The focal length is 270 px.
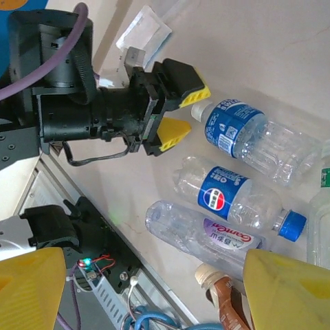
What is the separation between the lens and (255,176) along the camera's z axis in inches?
13.81

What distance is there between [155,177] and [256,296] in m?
0.364

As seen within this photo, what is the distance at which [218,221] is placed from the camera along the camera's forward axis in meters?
0.328

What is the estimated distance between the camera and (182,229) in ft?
1.117

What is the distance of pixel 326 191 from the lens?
26.3 centimetres

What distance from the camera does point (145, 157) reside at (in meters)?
0.467

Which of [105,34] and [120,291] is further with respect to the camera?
[105,34]

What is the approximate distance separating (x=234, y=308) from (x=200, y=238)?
82 millimetres

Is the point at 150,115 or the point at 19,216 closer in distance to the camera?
the point at 150,115

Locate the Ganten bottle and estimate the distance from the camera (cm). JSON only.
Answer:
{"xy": [207, 234], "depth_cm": 31.8}

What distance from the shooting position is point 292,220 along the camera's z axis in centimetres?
28.6

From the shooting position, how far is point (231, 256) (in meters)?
0.298

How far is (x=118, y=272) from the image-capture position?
0.446 meters

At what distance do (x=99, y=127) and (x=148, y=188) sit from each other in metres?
0.188

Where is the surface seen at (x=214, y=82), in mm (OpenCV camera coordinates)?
(75, -125, 411)

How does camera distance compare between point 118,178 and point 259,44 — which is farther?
point 118,178

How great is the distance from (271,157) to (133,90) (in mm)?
175

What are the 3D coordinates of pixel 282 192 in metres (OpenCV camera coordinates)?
(0.140, 0.032, 0.329)
